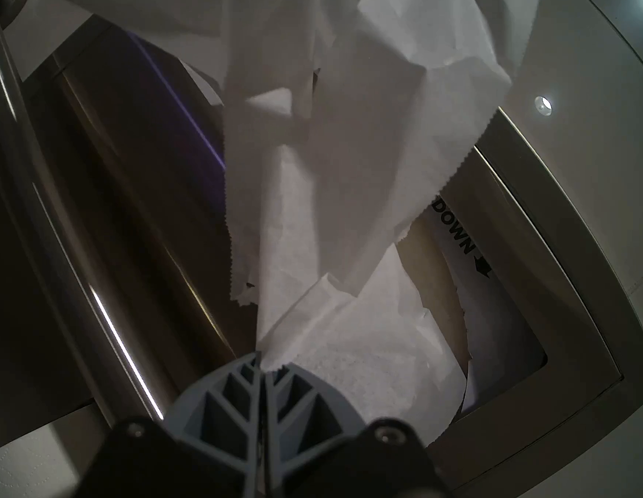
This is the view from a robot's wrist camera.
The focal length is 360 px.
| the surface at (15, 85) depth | 185 millimeters |
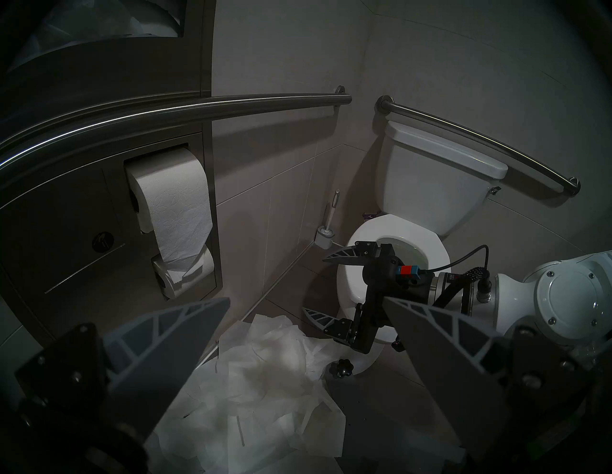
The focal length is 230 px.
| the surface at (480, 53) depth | 689 millimeters |
